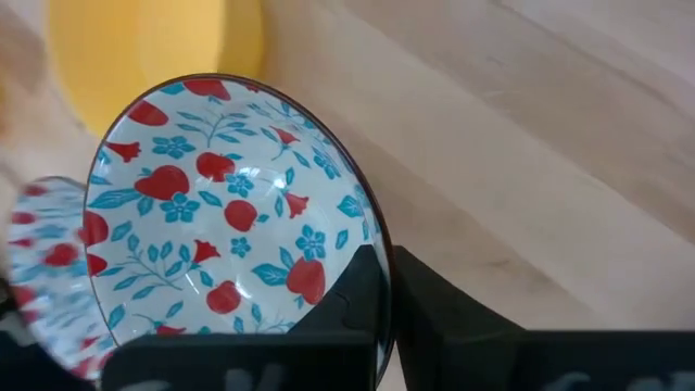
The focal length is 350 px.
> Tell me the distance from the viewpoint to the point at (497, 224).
6.5 inches or so.
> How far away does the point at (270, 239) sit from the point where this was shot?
Roughly 5.8 inches from the viewpoint.
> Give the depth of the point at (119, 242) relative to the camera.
Maybe 5.4 inches.
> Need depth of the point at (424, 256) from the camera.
Roughly 7.2 inches.
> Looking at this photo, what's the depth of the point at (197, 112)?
4.9 inches, roughly.
